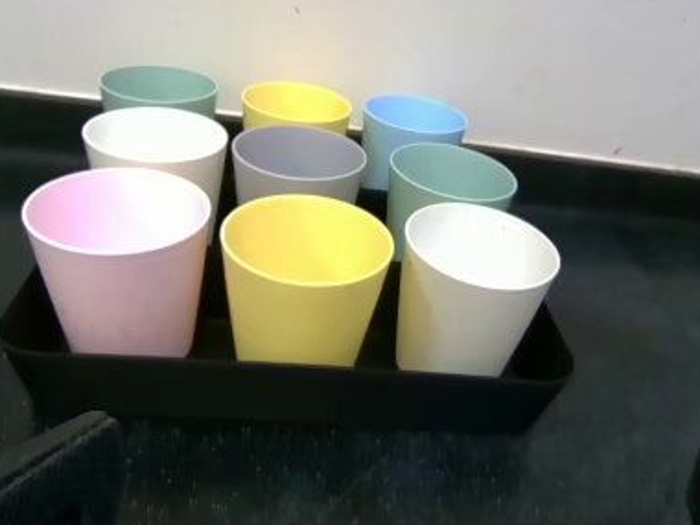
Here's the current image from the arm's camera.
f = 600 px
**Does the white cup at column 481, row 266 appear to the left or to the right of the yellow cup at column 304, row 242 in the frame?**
right

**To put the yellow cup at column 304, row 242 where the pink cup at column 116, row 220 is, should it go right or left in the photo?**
left

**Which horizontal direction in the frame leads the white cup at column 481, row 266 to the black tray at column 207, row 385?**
left

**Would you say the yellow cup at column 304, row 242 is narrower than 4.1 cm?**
No

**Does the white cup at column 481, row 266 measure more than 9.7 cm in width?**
No

